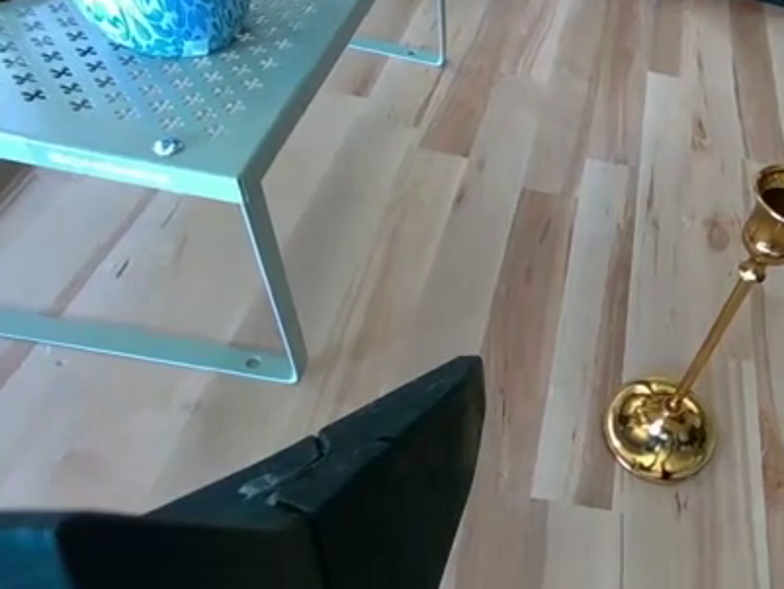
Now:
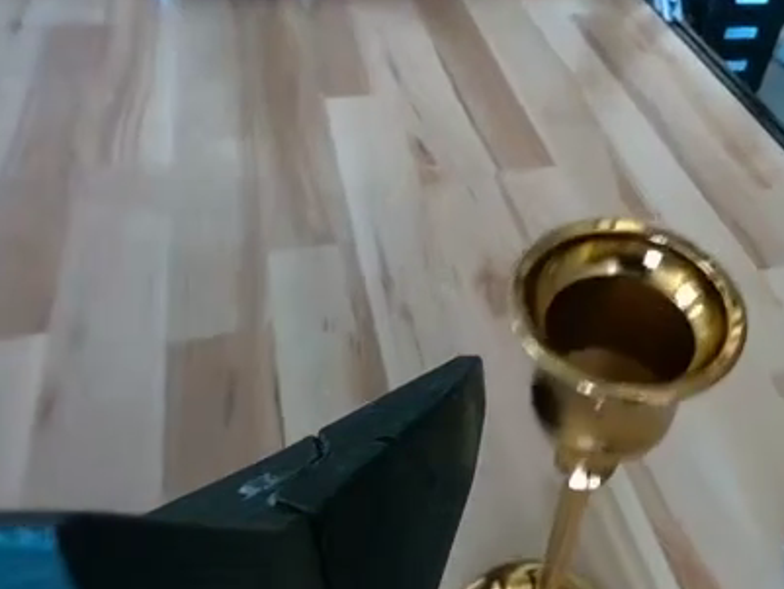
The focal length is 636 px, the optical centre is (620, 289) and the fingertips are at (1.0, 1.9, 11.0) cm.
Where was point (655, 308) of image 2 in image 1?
out of view
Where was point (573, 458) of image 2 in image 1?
[744, 264]
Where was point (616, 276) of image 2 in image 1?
out of view
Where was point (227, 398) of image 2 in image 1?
[544, 229]
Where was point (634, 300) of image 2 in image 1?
out of view
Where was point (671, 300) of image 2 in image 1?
out of view
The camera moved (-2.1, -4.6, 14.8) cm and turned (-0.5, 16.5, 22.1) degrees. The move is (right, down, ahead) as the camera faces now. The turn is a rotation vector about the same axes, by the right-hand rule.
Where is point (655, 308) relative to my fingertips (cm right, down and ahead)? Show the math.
Same point in image 1: out of view, so can't triangulate
Estimated depth ≈ 9.4 cm
Right of the camera = (x - centre x) × depth / focal length = (655 - 620) × 9.4 / 636 = 0.5 cm
Down from the camera = (y - centre y) × depth / focal length = (308 - 289) × 9.4 / 636 = 0.3 cm
From the fingertips = (right, down, depth) - fingertips = (0.5, 0.3, 9.4) - (1.0, 1.9, 11.0) = (-0.5, -1.6, -1.6) cm
Between the fingers? no
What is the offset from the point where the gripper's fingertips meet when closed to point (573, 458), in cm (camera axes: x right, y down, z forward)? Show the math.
Same point in image 1: (744, 264)
Lens distortion: small
Without the rotation = (744, 264) rotated by (0.5, -16.5, -22.1) degrees = (544, 249)
Shift in y = 249 - 458 = -209 px
Pixels from centre = 249 - 289 = -40 px
Depth = (focal length × move down - pixels from centre × move ahead) / shift = (636 × (-4.6) - (-40) × 14.8) / (-209) = (-2925.6 - (-592)) / (-209) = -2333.6 / (-209) = 11.2 cm
Right of the camera = (x - centre x) × depth / focal length = (573 - 620) × 11.2 / 636 = -0.8 cm
Down from the camera = (y - centre y) × depth / focal length = (458 - 289) × 11.2 / 636 = 3.0 cm
From the fingertips = (right, down, depth) - fingertips = (-0.8, 3.0, 11.2) - (1.0, 1.9, 11.0) = (-1.8, 1.1, 0.2) cm
Between the fingers? maybe
